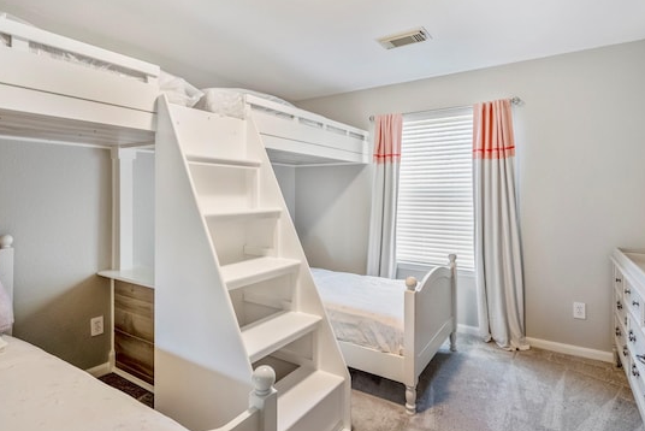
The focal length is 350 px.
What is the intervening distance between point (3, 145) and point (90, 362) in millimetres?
1553

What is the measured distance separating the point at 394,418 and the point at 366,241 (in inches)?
75.4

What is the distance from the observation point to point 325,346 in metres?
1.92

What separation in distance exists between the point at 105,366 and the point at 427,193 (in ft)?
9.86

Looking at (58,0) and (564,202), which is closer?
(58,0)

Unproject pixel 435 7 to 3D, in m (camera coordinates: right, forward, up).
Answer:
(0.68, 2.08, 1.26)

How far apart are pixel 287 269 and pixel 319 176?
2.26m

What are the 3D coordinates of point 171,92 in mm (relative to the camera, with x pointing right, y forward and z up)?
(-862, 2031, 708)

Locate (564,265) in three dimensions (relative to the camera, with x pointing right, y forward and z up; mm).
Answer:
(1955, 2804, -400)

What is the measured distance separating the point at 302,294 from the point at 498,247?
6.12 feet

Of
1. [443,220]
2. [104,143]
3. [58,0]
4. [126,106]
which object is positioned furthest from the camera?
[443,220]

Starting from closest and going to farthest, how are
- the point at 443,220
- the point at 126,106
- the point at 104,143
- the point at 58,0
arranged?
the point at 126,106 → the point at 58,0 → the point at 104,143 → the point at 443,220

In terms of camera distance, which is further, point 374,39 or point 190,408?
point 374,39

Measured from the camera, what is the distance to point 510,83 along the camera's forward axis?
2932 mm

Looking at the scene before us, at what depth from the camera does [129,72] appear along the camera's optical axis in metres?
1.76

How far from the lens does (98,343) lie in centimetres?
264

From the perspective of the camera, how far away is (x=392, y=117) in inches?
136

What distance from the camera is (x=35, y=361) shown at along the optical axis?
1.84 m

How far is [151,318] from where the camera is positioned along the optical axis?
232 cm

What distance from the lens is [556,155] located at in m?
2.79

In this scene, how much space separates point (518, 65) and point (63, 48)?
3.12 metres

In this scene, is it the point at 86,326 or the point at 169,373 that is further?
the point at 86,326

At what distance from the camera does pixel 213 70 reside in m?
3.18
